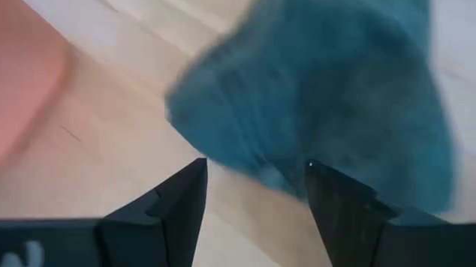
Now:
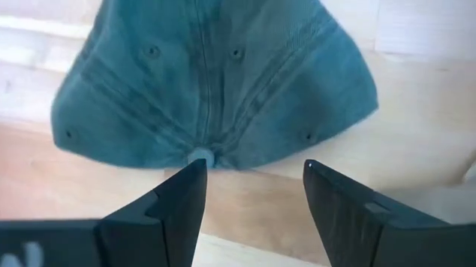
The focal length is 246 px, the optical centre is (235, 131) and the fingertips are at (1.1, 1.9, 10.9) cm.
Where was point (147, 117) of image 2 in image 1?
[247, 126]
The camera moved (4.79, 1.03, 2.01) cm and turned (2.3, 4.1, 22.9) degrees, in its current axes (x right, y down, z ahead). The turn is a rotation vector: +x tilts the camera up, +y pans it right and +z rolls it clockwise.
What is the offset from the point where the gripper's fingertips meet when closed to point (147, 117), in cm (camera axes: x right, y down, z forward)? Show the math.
Match in image 1: (247, 126)
Lens distortion: small
Without the rotation = (247, 126) rotated by (-2.3, -4.1, -22.9) degrees = (229, 135)
Disparity in x = 229 - 147 = 82 px
Pixels from centre = 229 - 235 = -6 px
Depth = (focal length * move right - pixels from centre * move ahead) / disparity = (246 * 4.79 - (-6) * 2.01) / 82 = (1178.34 - (-12.06)) / 82 = 1190.4 / 82 = 14.5 cm
Right of the camera = (x - centre x) * depth / focal length = (147 - 235) * 14.5 / 246 = -5.2 cm
Down from the camera = (y - centre y) * depth / focal length = (117 - 131) * 14.5 / 246 = -0.8 cm
Offset = (right, down, depth) - fingertips = (-5.2, -0.8, 14.5) - (1.1, 1.9, 10.9) = (-6.3, -2.7, 3.6) cm
Is that point where the fingertips would close? no
